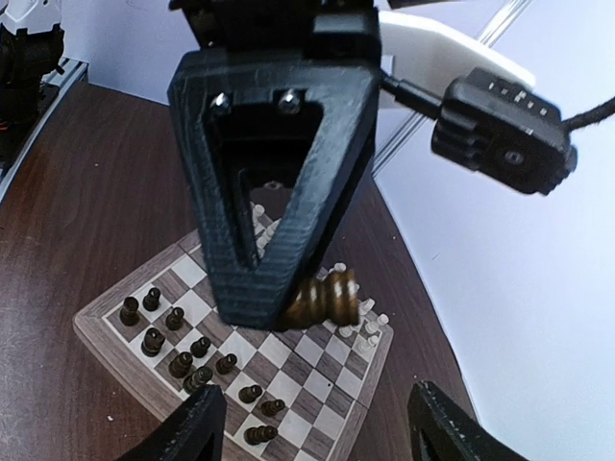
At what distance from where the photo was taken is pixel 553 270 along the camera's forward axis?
0.446 metres

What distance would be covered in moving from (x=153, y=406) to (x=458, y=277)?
22.55 inches

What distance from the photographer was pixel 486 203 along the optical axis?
0.582 metres

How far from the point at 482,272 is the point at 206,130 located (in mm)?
602

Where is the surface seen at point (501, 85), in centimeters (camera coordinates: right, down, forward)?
(6.6, -4.9, 9.3)

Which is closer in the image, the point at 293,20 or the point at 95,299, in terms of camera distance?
the point at 293,20

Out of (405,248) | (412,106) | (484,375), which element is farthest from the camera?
(405,248)

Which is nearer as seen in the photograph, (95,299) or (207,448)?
(207,448)

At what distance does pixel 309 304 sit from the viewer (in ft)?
0.282

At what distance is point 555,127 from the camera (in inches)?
3.39

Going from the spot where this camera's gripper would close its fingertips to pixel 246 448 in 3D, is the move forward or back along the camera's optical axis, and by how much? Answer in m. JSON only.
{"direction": "forward", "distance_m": 0.146}

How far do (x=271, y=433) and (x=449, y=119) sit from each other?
0.263 m

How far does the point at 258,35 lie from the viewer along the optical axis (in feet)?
0.279

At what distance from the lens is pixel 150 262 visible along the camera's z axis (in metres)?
0.303

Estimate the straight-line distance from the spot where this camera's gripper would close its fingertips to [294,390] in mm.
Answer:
239

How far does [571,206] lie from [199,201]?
59.3 centimetres

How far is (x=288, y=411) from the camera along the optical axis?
284 millimetres

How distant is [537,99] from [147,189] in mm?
421

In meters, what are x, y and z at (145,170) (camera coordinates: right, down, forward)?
(-0.230, -0.079, 0.407)

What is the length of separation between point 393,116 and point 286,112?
74.3 centimetres

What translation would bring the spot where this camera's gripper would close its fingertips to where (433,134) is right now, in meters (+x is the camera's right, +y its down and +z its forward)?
(0.044, -0.090, 0.022)

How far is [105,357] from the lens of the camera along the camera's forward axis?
22.1 centimetres

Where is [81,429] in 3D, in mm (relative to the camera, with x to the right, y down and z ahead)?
(-190, 166, 185)

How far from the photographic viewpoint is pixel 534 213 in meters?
0.494

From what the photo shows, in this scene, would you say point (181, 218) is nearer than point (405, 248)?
Yes

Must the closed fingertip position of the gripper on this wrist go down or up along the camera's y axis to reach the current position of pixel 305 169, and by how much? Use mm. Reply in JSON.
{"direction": "up", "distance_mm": 70}

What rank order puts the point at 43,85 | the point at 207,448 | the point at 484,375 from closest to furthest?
the point at 207,448 < the point at 43,85 < the point at 484,375
